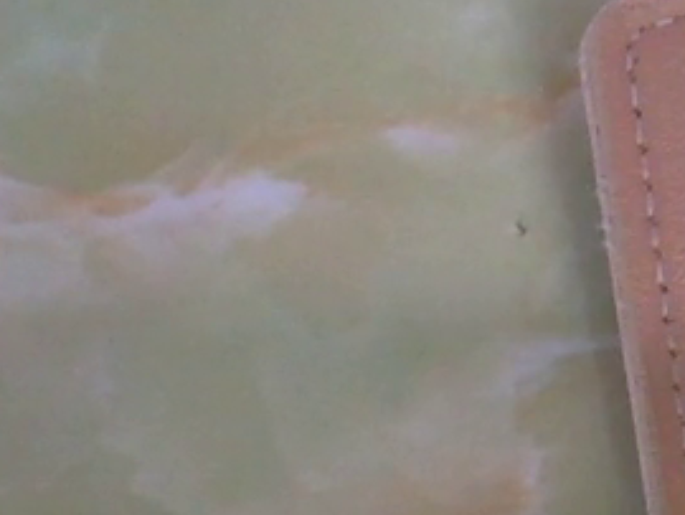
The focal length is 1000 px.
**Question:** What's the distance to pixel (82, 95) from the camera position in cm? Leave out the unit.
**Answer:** 9.2

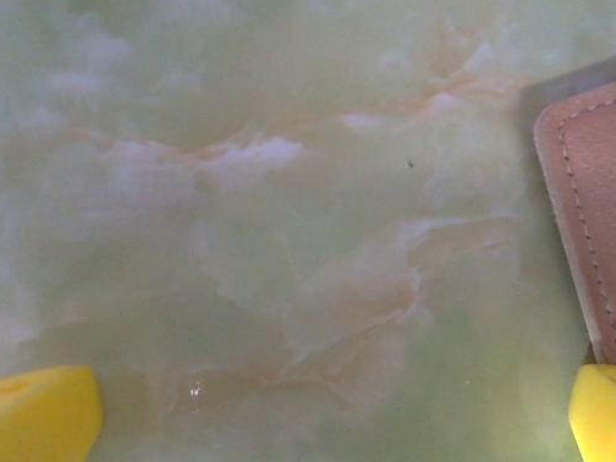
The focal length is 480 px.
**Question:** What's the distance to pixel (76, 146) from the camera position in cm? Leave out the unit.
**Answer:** 8.9

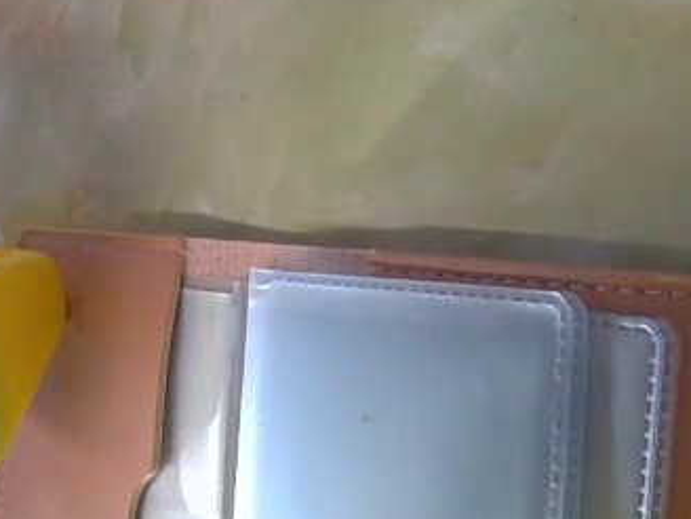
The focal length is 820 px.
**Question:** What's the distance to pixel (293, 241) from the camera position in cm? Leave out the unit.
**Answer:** 13.8

